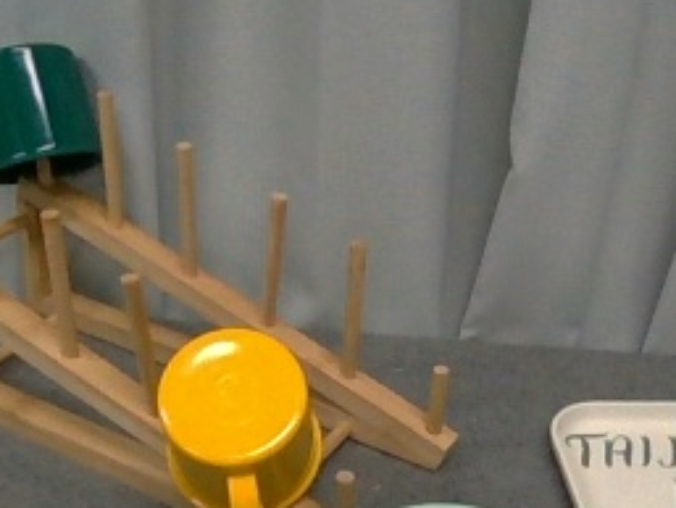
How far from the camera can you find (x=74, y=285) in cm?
72.5

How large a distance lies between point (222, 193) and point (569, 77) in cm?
22.7

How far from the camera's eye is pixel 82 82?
65.6 cm

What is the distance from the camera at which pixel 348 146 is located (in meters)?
0.66

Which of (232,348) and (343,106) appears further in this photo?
(343,106)

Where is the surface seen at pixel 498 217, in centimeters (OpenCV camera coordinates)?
(10.2, -2.2, 67.4)

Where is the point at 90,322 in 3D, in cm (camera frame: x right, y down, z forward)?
(-16.2, 4.6, 69.5)

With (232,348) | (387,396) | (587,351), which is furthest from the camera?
(587,351)

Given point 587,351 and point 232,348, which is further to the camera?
point 587,351

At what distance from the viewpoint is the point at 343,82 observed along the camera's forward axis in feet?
2.10

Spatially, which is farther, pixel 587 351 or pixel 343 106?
pixel 587 351

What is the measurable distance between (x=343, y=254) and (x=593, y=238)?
164 millimetres

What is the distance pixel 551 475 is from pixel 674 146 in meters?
0.23

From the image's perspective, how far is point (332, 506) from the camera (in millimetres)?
558

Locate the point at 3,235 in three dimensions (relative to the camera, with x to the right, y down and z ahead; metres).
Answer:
(-0.201, -0.010, 0.642)

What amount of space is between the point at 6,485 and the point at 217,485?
16.0 cm

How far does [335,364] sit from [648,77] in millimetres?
256

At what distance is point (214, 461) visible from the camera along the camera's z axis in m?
0.45

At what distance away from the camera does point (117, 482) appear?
567 mm

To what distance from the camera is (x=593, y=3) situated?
0.61m

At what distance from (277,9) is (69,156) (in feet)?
0.51

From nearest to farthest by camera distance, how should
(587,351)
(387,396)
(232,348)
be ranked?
(232,348) < (387,396) < (587,351)

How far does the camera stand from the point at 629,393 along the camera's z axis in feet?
2.21
